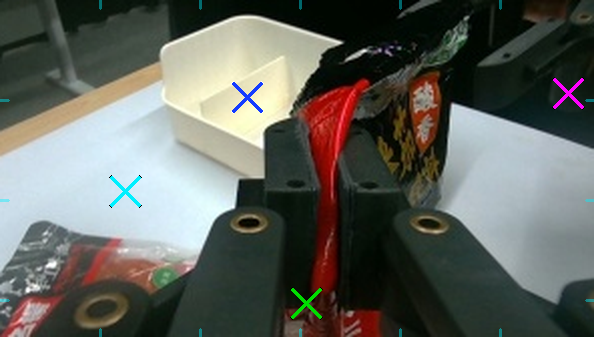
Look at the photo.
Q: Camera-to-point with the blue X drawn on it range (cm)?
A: 44.2
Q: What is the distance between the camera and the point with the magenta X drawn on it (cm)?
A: 26.3
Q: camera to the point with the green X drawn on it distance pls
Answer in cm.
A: 9.3
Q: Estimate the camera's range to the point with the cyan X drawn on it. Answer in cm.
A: 38.3
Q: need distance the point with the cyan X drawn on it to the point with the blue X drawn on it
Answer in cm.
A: 15.1
